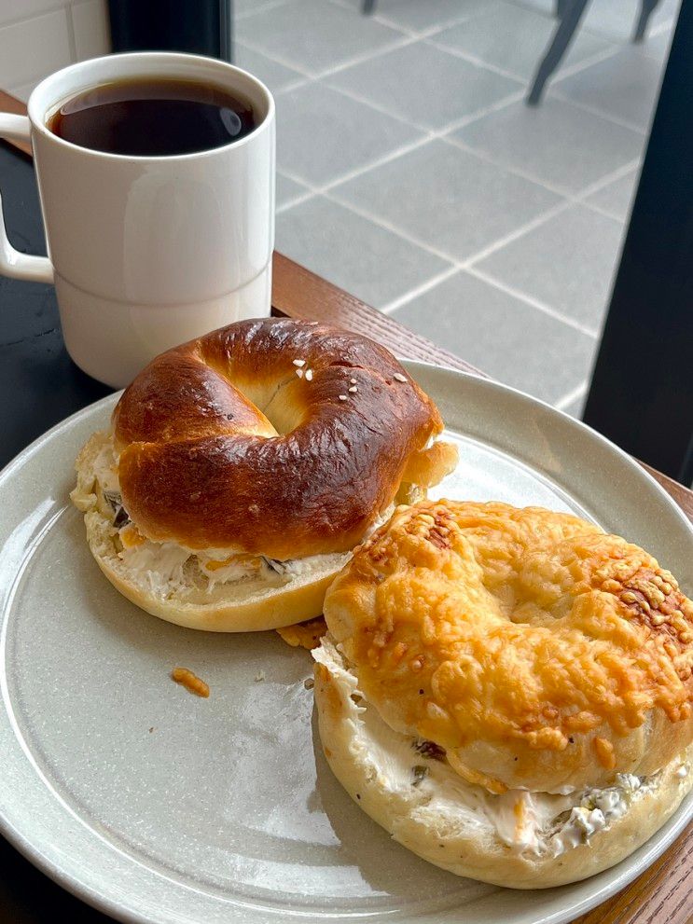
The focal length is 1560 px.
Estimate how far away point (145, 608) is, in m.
0.470
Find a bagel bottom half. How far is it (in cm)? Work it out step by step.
Position in the image: (188, 572)
Opposite edges: (71, 497), (311, 617)
Size in pixels = √((311 - 71)² + (617 - 497)²) = 268 px
Physical size ≈ 8.1 cm
Depth = focal length · physical size / size in pixels = 1560 · 8.1 / 268 = 47.1 cm
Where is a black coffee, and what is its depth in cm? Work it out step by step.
Position in the image: (152, 117)
Opposite edges: (48, 121), (253, 116)
Size in pixels = √((253 - 48)² + (121 - 116)²) = 205 px
Physical size ≈ 6.8 cm
Depth = focal length · physical size / size in pixels = 1560 · 6.8 / 205 = 51.7 cm
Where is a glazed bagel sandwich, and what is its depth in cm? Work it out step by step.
Position in the image: (253, 470)
Opposite edges: (96, 559), (412, 380)
Size in pixels = √((412 - 96)² + (559 - 380)²) = 363 px
Physical size ≈ 11.0 cm
Depth = focal length · physical size / size in pixels = 1560 · 11.0 / 363 = 47.3 cm
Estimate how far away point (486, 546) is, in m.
0.446
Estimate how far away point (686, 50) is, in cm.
61.9
